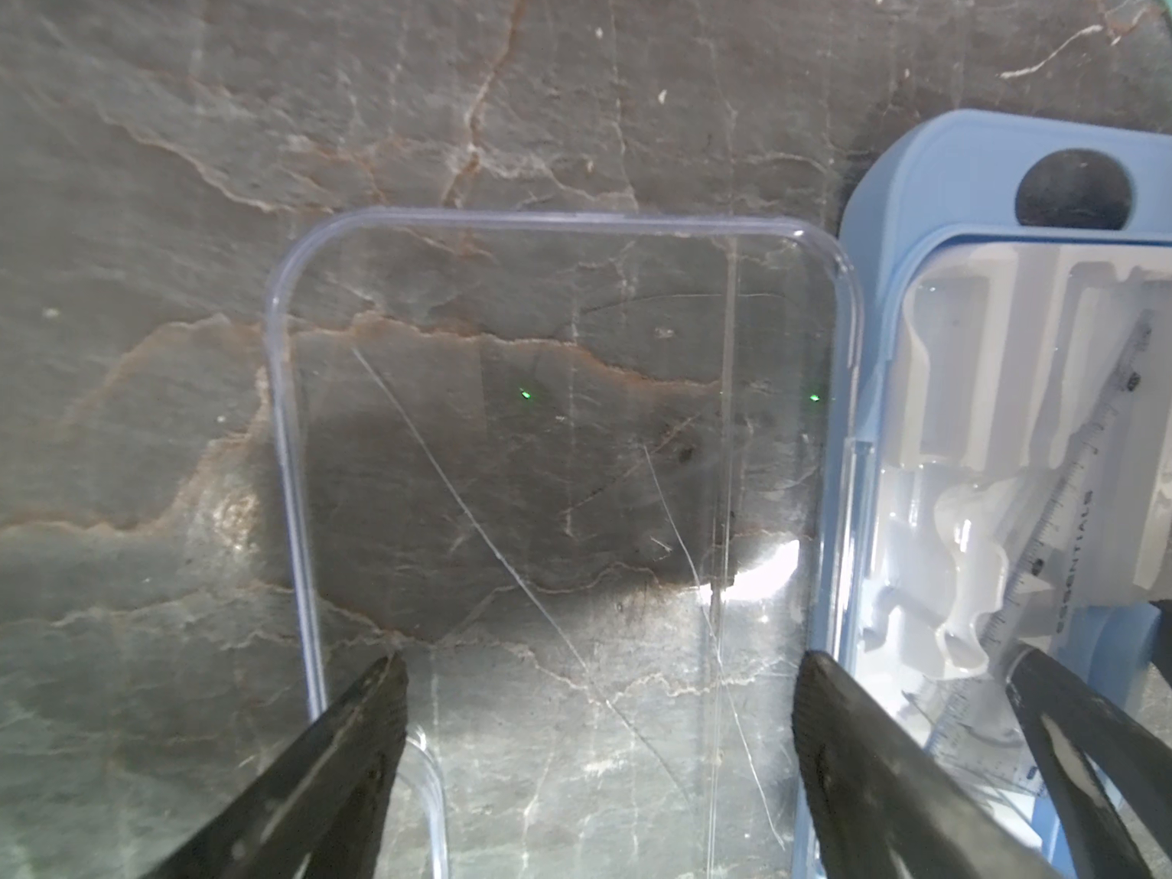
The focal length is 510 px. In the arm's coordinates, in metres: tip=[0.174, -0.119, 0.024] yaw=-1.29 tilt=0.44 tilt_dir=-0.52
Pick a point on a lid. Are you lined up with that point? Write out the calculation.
Lid: pixel (564, 392)
Where the gripper would land: (578, 644)
Gap right in the picture ≈ -0.002 m
Gap up in the picture ≈ 0.052 m
Picture right, in the arm's axes = (cos(yaw), sin(yaw)) = (cos(-1.29), sin(-1.29)) = (0.277, -0.961)
Picture up, in the arm's axes = (-sin(yaw), cos(yaw)) = (0.961, 0.277)
Move = gap right · picture right + gap up · picture up = -0.002 · (0.277, -0.961) + 0.052 · (0.961, 0.277) = (0.049, 0.016) m
Target = tip + move = (0.174, -0.119) + (0.049, 0.016) = (0.223, -0.103) m
Length of the move = √(0.049² + 0.016²) = 0.052 m
Lined up (within 0.02 m)? 0.052 ≥ 0.02, so no
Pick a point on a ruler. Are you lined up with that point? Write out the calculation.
Ruler: pixel (978, 743)
Where the gripper would land: (578, 644)
Gap right in the picture ≈ 0.106 m
Gap up in the picture ≈ -0.041 m
Picture right, in the arm's axes = (cos(yaw), sin(yaw)) = (cos(-1.29), sin(-1.29)) = (0.277, -0.961)
Picture up, in the arm's axes = (-sin(yaw), cos(yaw)) = (0.961, 0.277)
Move = gap right · picture right + gap up · picture up = 0.106 · (0.277, -0.961) + (-0.041) · (0.961, 0.277) = (-0.010, -0.113) m
Target = tip + move = (0.174, -0.119) + (-0.010, -0.113) = (0.164, -0.232) m
Length of the move = √((-0.010)² + (-0.113)²) = 0.113 m
Lined up (within 0.02 m)? 0.113 ≥ 0.02, so no
